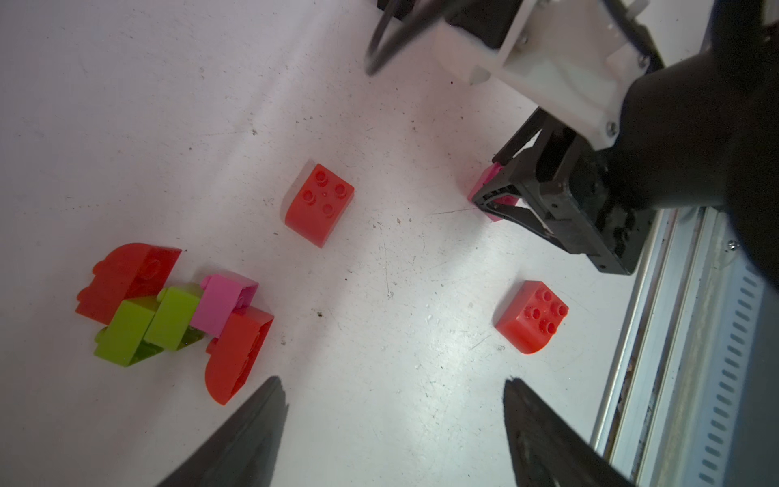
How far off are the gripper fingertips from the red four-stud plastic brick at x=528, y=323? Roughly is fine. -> Approximately 16 cm.
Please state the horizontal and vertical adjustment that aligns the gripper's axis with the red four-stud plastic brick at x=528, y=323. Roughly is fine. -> Right 11 cm, then down 6 cm.
